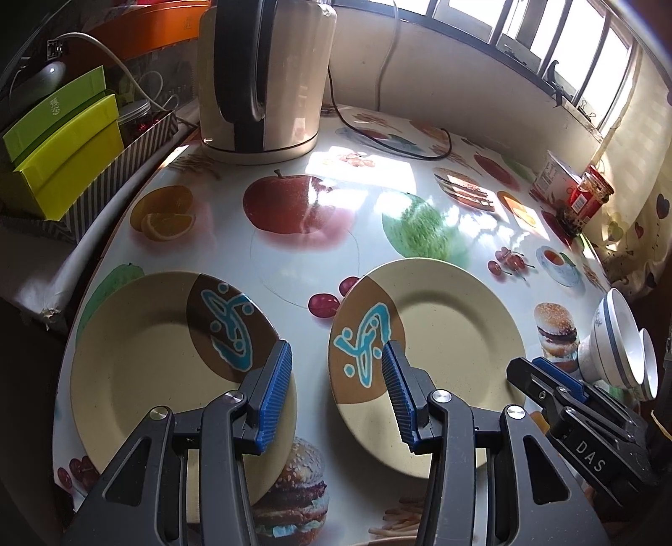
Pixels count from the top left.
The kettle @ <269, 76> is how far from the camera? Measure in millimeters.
165
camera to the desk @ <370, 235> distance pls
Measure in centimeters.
20.9
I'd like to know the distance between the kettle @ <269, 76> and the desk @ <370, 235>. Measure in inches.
6.7
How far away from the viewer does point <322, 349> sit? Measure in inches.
6.0
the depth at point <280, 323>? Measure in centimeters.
15.7
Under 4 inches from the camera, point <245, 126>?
no
